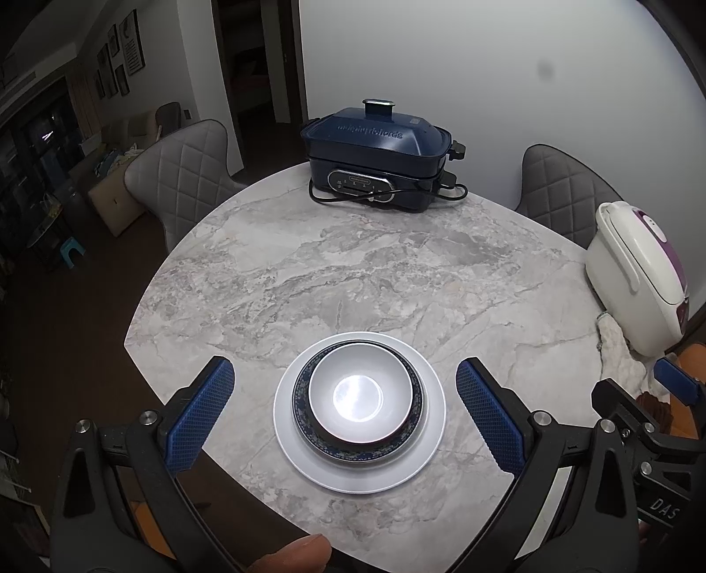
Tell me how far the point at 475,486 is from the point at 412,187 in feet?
1.774

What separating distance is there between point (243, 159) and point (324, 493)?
2.537 meters

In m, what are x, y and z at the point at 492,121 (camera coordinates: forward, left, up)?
(0.764, -0.539, 0.596)

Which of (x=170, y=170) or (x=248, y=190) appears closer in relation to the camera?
(x=248, y=190)

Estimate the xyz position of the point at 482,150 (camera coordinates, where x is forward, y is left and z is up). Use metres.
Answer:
(0.868, -0.526, 0.515)

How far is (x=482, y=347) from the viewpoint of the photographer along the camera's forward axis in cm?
38.5

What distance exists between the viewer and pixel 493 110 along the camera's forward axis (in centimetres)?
73.5

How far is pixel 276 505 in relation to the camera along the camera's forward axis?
0.255m

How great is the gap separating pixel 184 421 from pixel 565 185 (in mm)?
1062

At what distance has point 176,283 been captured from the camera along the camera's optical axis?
0.483 m

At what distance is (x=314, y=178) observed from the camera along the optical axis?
2.048 ft

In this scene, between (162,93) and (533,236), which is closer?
(533,236)

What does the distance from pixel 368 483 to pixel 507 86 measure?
1134mm

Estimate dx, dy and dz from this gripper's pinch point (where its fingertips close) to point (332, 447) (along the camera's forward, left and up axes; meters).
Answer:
(0.129, 0.015, -0.144)

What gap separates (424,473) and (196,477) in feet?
3.635

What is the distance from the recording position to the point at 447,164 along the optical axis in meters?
0.996

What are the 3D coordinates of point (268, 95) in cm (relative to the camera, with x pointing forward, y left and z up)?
(310.9, 110.7, 268.6)

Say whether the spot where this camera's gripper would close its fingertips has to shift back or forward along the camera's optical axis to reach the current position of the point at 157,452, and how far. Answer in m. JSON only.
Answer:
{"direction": "back", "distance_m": 0.079}

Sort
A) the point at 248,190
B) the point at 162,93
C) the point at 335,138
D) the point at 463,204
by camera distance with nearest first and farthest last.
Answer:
the point at 335,138 < the point at 463,204 < the point at 248,190 < the point at 162,93

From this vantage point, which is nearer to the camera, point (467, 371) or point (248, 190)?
point (467, 371)

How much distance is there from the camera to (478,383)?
91 millimetres

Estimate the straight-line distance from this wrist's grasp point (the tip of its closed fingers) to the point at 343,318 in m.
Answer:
0.299

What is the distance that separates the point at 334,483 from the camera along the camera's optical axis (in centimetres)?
26.1

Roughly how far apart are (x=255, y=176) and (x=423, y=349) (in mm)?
2168

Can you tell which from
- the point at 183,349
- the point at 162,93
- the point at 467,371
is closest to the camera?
the point at 467,371

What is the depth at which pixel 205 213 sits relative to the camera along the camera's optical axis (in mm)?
989

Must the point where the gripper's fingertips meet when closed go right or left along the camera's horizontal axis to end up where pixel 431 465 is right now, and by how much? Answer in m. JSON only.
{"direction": "right", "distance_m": 0.112}
